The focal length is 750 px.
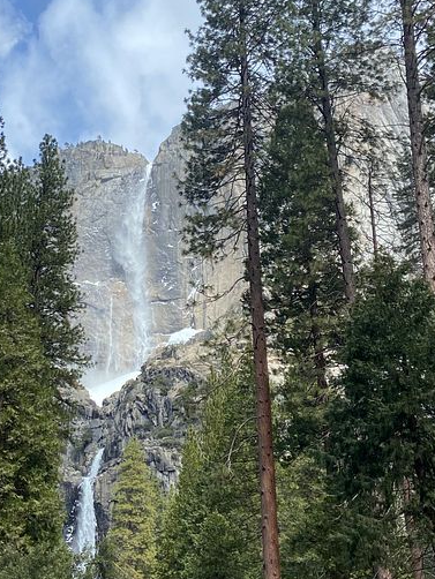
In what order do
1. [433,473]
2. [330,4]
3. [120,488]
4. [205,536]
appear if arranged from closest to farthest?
[433,473]
[330,4]
[205,536]
[120,488]

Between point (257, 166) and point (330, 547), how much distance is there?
30.6 feet

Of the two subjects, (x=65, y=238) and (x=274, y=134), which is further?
(x=65, y=238)

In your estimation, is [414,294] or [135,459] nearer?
[414,294]

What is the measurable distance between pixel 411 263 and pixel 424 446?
14.0ft

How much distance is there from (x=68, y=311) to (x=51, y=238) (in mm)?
2772

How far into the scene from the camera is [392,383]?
10745 mm

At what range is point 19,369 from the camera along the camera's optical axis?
21.4 m

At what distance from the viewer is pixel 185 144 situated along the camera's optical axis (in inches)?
744

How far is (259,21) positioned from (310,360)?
8.53m

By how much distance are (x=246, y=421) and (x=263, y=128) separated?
7999 mm

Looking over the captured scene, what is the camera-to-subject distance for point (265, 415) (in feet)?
53.7

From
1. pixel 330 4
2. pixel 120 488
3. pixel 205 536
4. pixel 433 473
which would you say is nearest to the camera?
pixel 433 473

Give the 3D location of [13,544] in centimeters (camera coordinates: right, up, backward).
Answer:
(-496, -622, -1788)

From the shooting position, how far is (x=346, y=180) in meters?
22.7

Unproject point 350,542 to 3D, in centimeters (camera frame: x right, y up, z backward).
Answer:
(197, -381, -1160)

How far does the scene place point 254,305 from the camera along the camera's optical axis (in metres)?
17.7

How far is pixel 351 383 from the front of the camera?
11.3m

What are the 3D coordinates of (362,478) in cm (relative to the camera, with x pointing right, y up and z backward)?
(203, -267, -1091)

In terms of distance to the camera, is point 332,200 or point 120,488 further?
point 120,488

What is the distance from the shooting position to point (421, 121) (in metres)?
15.1

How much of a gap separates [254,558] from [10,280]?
40.5ft

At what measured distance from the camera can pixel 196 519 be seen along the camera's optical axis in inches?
1125
